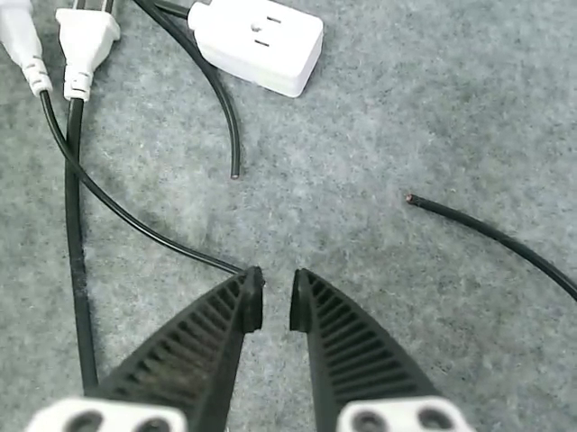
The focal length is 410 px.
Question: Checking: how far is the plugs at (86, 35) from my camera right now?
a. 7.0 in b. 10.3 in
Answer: a

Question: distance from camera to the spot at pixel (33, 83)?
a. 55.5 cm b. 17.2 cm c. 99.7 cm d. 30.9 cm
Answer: b

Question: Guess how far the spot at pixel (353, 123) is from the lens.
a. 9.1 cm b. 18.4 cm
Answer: b

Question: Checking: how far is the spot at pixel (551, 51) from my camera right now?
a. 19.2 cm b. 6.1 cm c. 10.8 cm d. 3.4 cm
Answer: a

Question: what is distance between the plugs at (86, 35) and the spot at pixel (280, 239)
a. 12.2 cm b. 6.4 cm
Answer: a

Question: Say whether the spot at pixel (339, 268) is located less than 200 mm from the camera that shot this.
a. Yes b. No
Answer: a

